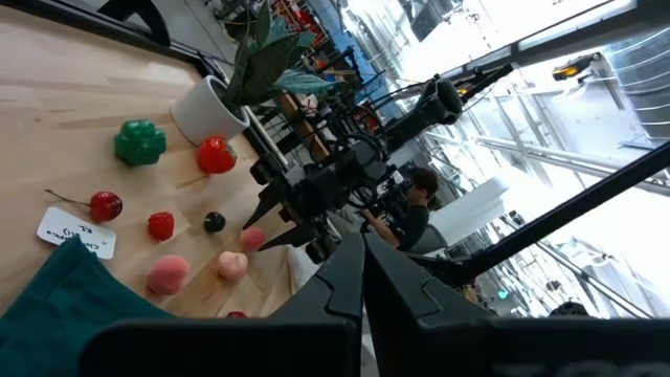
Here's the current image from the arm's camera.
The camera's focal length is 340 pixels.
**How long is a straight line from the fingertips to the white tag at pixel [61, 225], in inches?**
Approximately 9.9 in.

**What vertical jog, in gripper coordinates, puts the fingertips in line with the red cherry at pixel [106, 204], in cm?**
The up/down move of the end effector in its own frame that lines it up with the red cherry at pixel [106, 204] is 4.8 cm down.

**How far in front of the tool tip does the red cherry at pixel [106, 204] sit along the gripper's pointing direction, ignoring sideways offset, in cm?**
15.7 cm.

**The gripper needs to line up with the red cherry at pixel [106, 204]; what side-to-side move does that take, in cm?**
19.9 cm to the left.

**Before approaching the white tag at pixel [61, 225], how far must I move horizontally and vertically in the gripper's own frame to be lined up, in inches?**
Aligning the claw with the white tag at pixel [61, 225] in the end effector's frame takes 8.4 in to the left and 2.0 in down.

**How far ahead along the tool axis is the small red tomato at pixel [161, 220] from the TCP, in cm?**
About 19.6 cm along the axis.

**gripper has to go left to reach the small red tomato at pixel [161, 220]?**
yes

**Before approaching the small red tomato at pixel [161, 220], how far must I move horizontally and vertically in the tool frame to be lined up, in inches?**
It's 7.0 in to the left and 3.2 in down in the gripper's frame.

